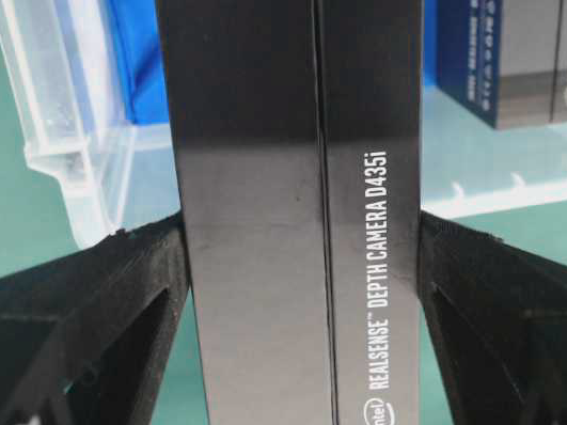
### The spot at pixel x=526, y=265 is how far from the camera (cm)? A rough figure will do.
11 cm.

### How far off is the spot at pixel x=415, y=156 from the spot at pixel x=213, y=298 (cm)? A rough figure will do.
6 cm.

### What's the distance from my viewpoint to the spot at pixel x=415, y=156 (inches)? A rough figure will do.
6 in.

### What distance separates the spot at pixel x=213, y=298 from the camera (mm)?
156 mm.

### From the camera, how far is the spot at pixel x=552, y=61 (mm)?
348 mm.

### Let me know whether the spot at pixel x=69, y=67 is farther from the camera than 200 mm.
Yes.

